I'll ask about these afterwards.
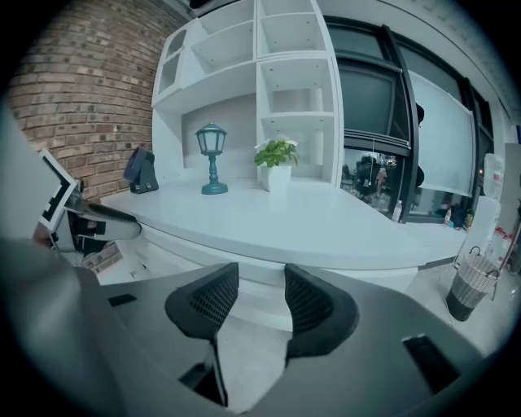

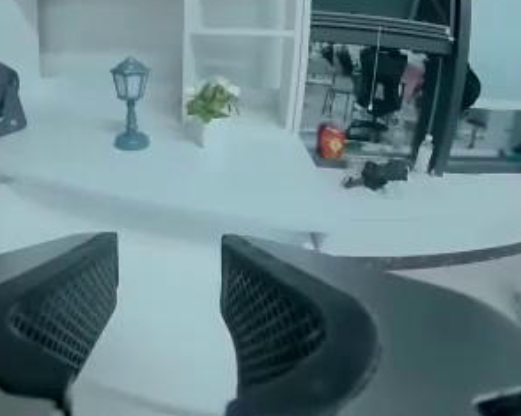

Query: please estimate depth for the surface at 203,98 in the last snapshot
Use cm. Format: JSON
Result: {"answer_cm": 49.2}
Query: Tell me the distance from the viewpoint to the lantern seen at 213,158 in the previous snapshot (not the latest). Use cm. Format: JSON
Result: {"answer_cm": 30.5}
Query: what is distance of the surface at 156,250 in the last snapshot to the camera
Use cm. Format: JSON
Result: {"answer_cm": 46.4}
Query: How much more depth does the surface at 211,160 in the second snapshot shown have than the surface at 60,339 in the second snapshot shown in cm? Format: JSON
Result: {"answer_cm": 43.4}
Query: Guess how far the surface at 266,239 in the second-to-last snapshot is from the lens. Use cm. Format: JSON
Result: {"answer_cm": 11.5}
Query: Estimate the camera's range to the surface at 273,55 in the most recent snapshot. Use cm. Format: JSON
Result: {"answer_cm": 83.7}
